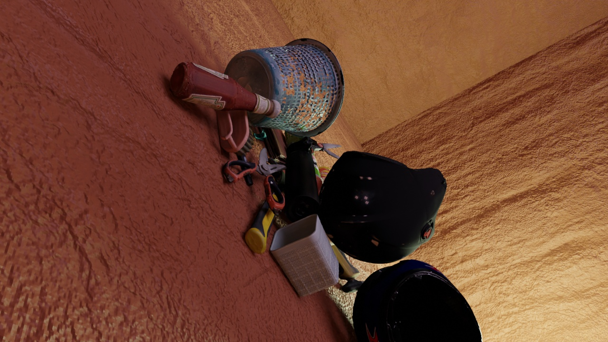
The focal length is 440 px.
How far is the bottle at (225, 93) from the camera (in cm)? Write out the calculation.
Edge pixels: (171, 75), (280, 112)
Real span parallel to the image plane ≈ 19.8 cm
Span in the image = √((280 − 171)² + (112 − 75)²) = 115 px
Depth = focal length × real span / span in the image = 440 × 19.8 / 115 = 75.8 cm
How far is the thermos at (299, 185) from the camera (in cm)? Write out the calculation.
Edge pixels: (300, 139), (302, 218)
Real span parallel to the image plane ≈ 16.6 cm
Span in the image = √((302 − 300)² + (218 − 139)²) = 79 px
Depth = focal length × real span / span in the image = 440 × 16.6 / 79 = 92.5 cm
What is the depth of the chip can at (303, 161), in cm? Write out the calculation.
Edge pixels: (306, 132), (305, 200)
Real span parallel to the image plane ≈ 18.4 cm
Span in the image = √((306 − 305)² + (200 − 132)²) = 68 px
Depth = focal length × real span / span in the image = 440 × 18.4 / 68 = 119.1 cm
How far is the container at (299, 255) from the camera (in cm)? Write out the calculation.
Edge pixels: (289, 224), (320, 291)
Real span parallel to the image plane ≈ 13.4 cm
Span in the image = √((320 − 289)² + (291 − 224)²) = 74 px
Depth = focal length × real span / span in the image = 440 × 13.4 / 74 = 79.7 cm
